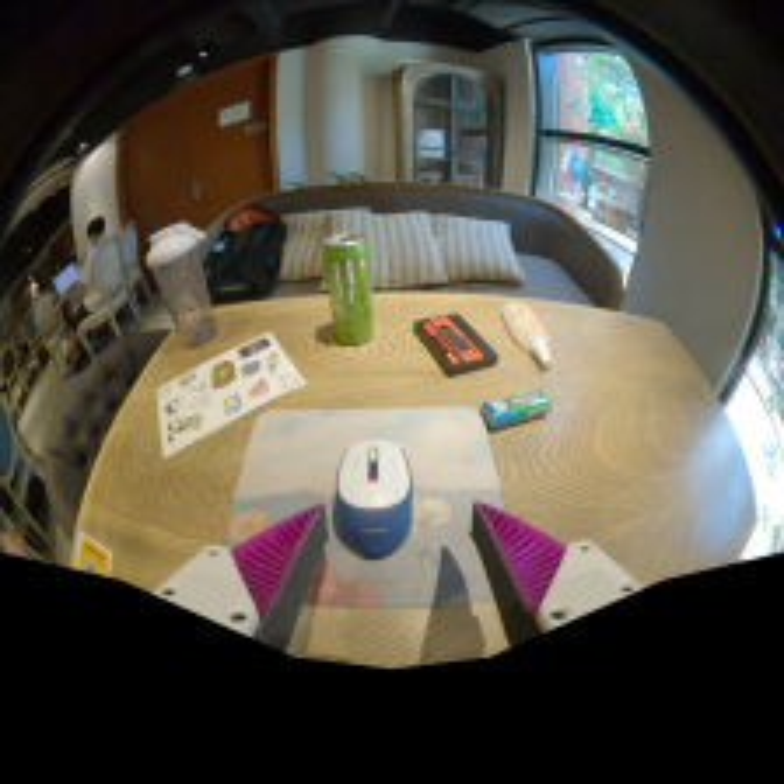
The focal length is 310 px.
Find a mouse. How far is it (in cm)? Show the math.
Location: (372, 495)
Edge pixels: (337, 500), (411, 500)
Apparent span = 411 − 337 = 74 px
Real span ≈ 5.9 cm
Depth = focal length × real span / apparent span = 310 × 5.9 / 74 = 24.7 cm
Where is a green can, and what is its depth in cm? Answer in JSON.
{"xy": [348, 257], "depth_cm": 34.6}
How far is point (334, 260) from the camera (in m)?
0.352
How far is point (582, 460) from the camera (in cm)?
29.3
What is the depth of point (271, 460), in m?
0.302
